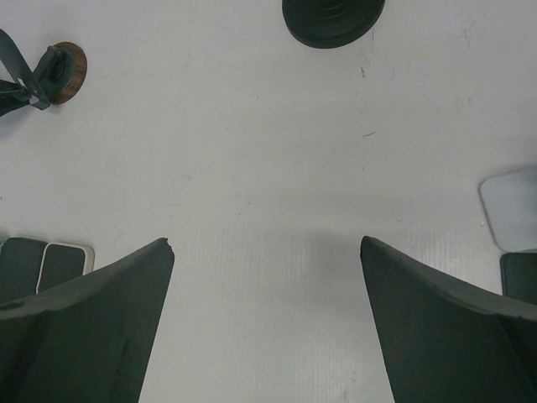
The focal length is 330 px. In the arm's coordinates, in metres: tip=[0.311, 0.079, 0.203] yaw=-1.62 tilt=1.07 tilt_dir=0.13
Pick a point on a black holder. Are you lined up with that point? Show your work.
Black holder: pixel (323, 24)
Where the gripper would land if lowered vertically: (325, 252)
Error right in the image ≈ 0.007 m
Error up in the image ≈ 0.241 m
Image right, in the arm's axes = (cos(yaw), sin(yaw)) = (cos(-1.62), sin(-1.62)) = (-0.049, -0.999)
Image up, in the arm's axes = (-sin(yaw), cos(yaw)) = (0.999, -0.049)
Move = error right × image right + error up × image up = 0.007 × (-0.049, -0.999) + 0.241 × (0.999, -0.049) = (0.240, -0.019) m
Target = tip + move = (0.311, 0.079) + (0.240, -0.019) = (0.551, 0.060) m
Distance to move = √(0.240² + (-0.019)²) = 0.241 m
Lined up (within 0.02 m)? 0.241 ≥ 0.02, so no
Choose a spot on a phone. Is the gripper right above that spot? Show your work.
Phone: pixel (65, 262)
Where the gripper would land if lowered vertically: (325, 252)
Error right in the image ≈ -0.328 m
Error up in the image ≈ -0.012 m
Image right, in the arm's axes = (cos(yaw), sin(yaw)) = (cos(-1.62), sin(-1.62)) = (-0.049, -0.999)
Image up, in the arm's axes = (-sin(yaw), cos(yaw)) = (0.999, -0.049)
Move = error right × image right + error up × image up = -0.328 × (-0.049, -0.999) + (-0.012) × (0.999, -0.049) = (0.004, 0.328) m
Target = tip + move = (0.311, 0.079) + (0.004, 0.328) = (0.315, 0.407) m
Distance to move = √(0.004² + 0.328²) = 0.328 m
Lined up (within 0.02 m)? 0.328 ≥ 0.02, so no
